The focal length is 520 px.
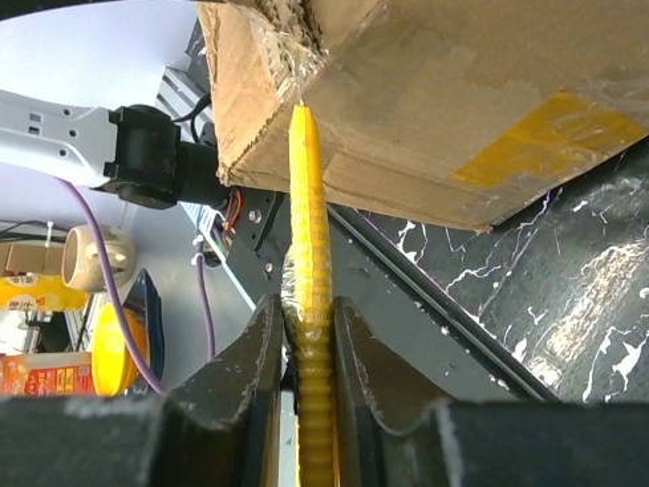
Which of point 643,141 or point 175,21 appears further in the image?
point 175,21

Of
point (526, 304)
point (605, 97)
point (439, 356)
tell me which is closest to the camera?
point (605, 97)

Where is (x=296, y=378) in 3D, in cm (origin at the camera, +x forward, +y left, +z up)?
(11.7, 0.6, -3.0)

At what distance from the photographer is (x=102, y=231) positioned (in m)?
0.745

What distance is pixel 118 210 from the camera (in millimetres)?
849

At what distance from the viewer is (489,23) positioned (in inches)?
6.32

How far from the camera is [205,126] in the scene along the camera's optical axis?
62.8 cm

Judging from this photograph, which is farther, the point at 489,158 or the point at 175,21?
the point at 175,21

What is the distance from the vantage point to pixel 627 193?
26.1cm

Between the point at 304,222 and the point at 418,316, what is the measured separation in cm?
24.2

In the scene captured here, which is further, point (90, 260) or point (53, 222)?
point (53, 222)

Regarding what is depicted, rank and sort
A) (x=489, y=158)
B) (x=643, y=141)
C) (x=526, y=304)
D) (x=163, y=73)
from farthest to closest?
1. (x=163, y=73)
2. (x=526, y=304)
3. (x=643, y=141)
4. (x=489, y=158)

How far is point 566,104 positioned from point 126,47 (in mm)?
689

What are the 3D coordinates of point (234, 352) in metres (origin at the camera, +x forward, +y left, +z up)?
(0.098, 0.017, -0.021)

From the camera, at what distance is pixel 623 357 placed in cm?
25.6

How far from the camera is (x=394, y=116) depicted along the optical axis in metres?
0.193

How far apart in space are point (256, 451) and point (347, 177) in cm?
17.2

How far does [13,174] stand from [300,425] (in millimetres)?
764

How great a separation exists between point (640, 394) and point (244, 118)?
0.223 meters

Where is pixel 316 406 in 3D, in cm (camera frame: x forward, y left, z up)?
(11.3, 0.2, -3.5)

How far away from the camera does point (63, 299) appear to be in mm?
959

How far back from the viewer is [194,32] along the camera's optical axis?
2.313 feet

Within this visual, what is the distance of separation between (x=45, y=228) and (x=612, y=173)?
77.8 cm
